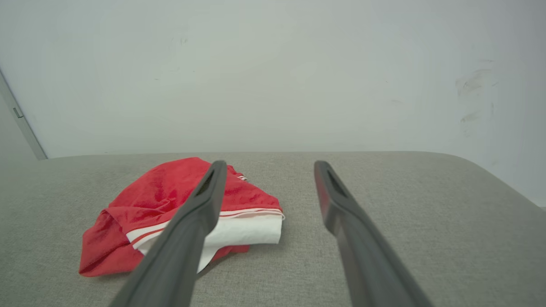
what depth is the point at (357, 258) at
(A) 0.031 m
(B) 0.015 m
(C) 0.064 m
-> (C)
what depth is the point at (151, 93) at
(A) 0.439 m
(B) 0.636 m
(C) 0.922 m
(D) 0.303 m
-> (B)
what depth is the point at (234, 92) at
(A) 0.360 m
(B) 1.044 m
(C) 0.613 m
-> (C)
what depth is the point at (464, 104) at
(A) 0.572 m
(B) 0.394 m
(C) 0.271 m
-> (A)
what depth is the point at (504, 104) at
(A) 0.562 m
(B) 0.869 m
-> (A)
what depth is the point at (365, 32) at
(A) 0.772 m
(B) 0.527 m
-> (B)
